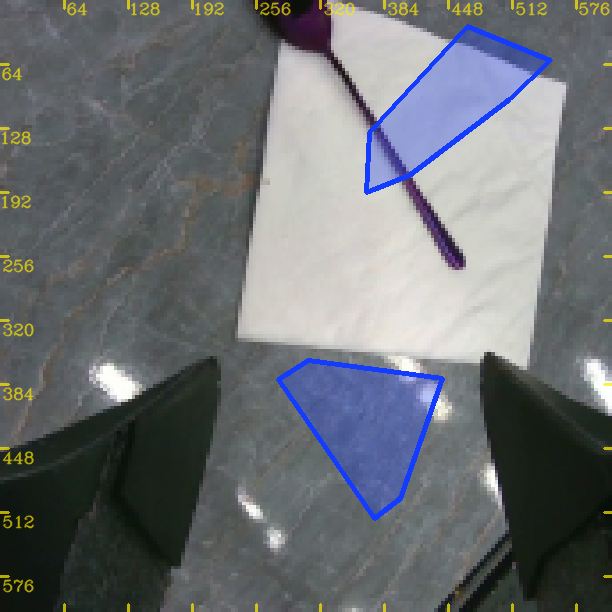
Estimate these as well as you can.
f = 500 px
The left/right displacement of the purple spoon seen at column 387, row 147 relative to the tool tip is 2.3 cm right.
